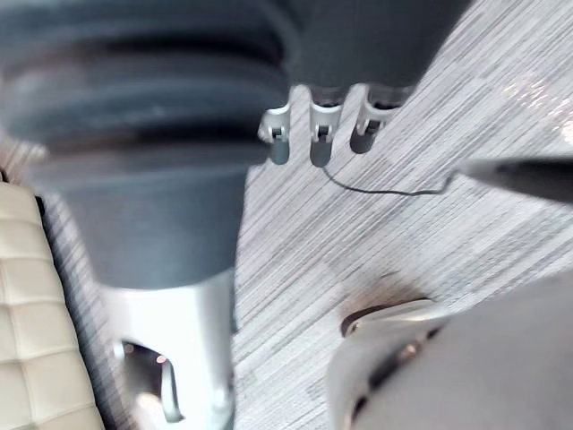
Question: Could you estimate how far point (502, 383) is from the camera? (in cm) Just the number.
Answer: 6.9

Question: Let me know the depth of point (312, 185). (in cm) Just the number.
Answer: 66.7

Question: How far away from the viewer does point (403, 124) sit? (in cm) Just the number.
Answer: 59.0

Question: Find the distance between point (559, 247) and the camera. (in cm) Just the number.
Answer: 44.7

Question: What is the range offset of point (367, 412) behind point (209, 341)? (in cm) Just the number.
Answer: 8.6

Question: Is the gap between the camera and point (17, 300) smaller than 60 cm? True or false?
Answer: false

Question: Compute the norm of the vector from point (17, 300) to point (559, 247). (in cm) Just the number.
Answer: 141.2

